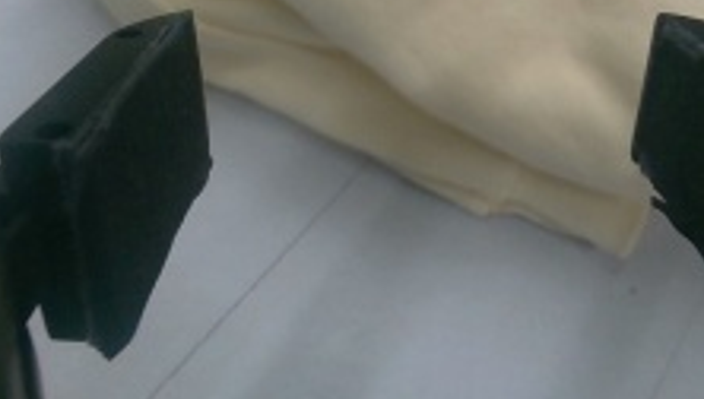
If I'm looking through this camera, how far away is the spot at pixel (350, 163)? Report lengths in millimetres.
192mm.
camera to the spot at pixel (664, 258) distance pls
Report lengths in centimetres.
18.7cm.
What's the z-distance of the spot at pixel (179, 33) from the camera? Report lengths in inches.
3.9in.
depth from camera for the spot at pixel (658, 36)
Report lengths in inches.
4.0in.
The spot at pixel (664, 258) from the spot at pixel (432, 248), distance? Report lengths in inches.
2.5in.
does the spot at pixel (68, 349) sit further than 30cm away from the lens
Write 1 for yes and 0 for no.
0
